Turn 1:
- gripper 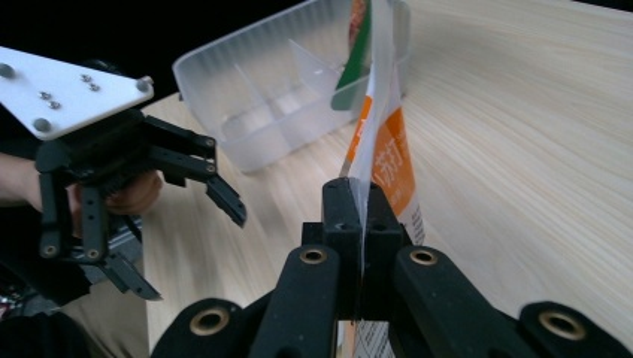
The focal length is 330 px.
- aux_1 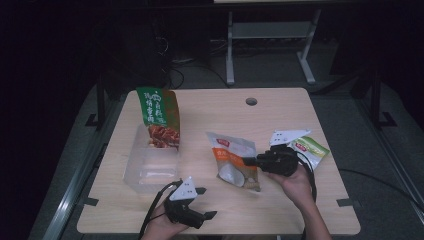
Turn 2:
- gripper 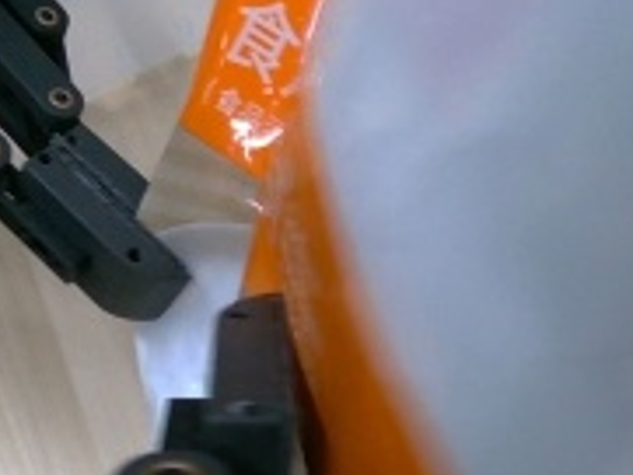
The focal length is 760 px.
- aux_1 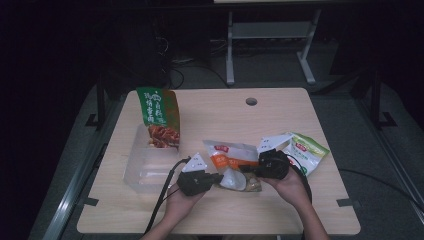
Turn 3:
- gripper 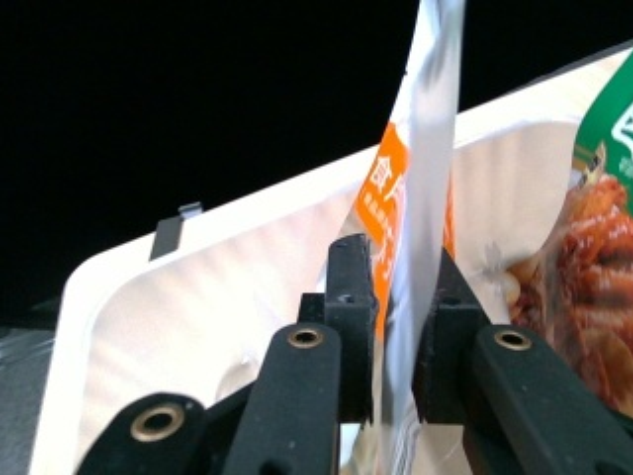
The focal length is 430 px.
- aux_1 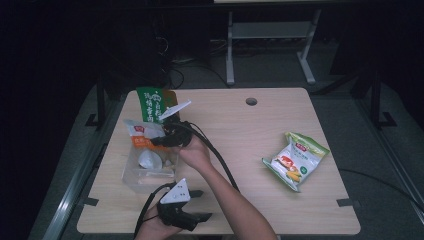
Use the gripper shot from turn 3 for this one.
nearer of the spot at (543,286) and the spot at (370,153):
The spot at (543,286).
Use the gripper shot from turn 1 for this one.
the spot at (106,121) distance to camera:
8.2 inches.
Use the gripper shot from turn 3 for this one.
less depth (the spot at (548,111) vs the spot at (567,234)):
The spot at (567,234).
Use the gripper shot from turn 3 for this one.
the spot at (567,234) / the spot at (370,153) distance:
7.7 inches.
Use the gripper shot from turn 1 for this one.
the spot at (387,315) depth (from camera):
3.1 inches.
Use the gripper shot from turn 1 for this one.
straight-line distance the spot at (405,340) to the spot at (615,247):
8.9 inches.
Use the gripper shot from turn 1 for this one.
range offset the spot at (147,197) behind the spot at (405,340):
8.2 inches.
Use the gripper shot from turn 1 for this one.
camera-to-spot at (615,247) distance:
8.3 inches.
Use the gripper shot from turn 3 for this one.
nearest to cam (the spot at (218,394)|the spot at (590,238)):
The spot at (590,238).
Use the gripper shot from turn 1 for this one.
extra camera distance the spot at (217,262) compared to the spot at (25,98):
4.3 inches.
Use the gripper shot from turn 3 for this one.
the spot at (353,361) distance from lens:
3.1 inches.
